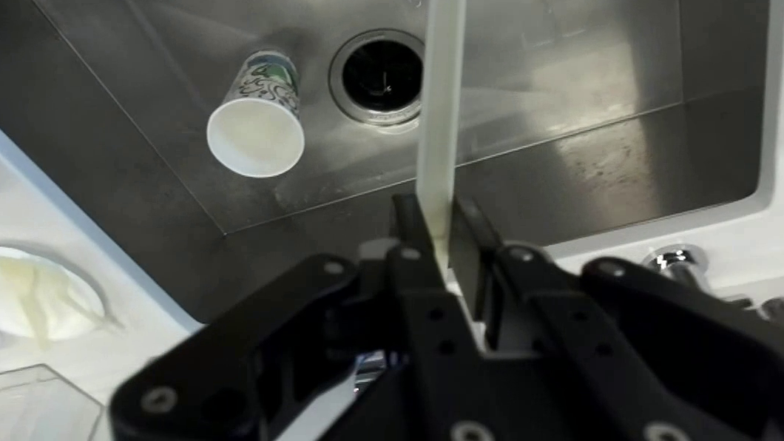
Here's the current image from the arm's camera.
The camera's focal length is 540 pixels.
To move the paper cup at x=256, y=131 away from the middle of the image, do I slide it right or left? left
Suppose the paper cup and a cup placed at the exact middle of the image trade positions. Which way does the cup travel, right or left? left
